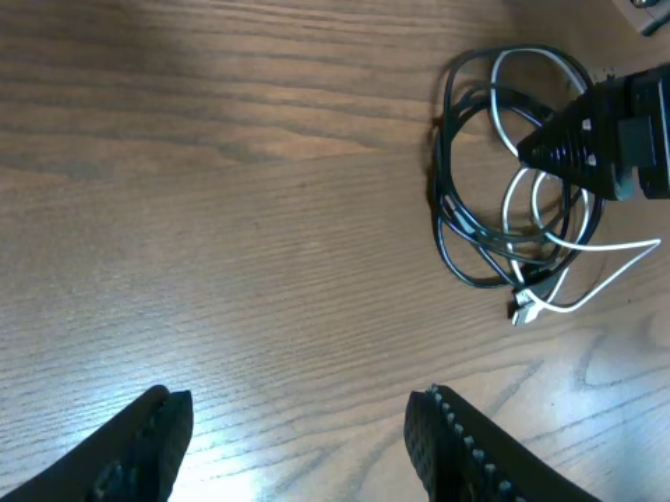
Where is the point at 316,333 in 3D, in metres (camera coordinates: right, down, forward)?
(-0.012, 0.051, 0.281)

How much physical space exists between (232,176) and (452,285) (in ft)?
0.584

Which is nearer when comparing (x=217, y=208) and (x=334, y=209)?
(x=217, y=208)

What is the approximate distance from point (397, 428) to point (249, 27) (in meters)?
0.272

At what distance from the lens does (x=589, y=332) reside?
412 mm

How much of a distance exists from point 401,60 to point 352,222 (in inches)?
4.72

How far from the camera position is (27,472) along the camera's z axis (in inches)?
8.06

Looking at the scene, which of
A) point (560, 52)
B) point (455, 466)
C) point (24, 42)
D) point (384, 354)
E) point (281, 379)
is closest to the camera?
point (455, 466)

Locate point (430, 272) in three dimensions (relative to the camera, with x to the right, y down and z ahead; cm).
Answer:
(6.7, 1.5, 32.6)

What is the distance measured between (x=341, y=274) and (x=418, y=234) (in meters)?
0.067

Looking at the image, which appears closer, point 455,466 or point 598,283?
point 455,466

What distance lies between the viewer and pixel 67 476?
5.6 centimetres

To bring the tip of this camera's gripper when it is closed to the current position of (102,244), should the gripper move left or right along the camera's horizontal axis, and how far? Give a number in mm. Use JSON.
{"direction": "left", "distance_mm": 111}

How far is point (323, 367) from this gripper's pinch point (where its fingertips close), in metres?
0.192

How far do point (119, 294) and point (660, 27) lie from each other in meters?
0.320

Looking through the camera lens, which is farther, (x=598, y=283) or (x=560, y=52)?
(x=598, y=283)

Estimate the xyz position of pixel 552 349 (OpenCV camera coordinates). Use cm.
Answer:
(17.9, 8.2, 38.8)

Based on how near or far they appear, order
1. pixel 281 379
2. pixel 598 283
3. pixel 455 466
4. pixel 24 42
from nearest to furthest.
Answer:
pixel 455 466
pixel 24 42
pixel 281 379
pixel 598 283

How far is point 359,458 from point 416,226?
159 millimetres

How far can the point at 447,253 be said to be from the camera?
13.04 inches

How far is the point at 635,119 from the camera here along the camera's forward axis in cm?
24.5

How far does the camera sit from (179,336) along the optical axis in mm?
241

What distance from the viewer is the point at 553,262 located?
37.9 centimetres

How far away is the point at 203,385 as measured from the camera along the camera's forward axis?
9.71 inches

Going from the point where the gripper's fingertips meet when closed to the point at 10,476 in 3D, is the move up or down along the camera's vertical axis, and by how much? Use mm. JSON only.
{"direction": "down", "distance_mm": 73}

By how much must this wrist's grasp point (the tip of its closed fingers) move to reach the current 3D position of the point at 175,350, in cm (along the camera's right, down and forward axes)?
(-7.9, 2.0, 14.5)

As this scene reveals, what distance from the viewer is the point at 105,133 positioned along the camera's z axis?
22.3cm
